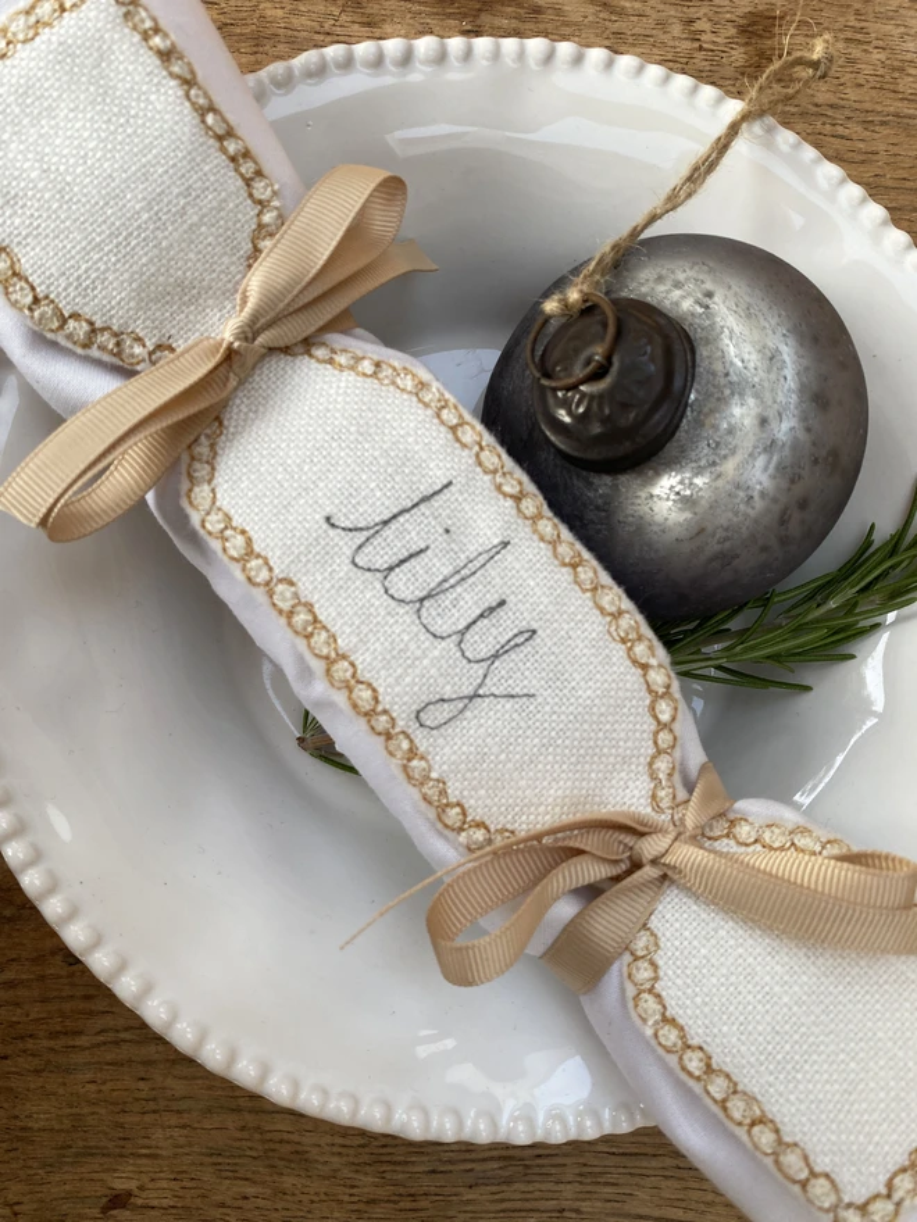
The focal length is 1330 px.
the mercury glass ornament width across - 8 centimeters
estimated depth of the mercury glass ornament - 27 centimeters
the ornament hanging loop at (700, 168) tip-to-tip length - 8 centimeters
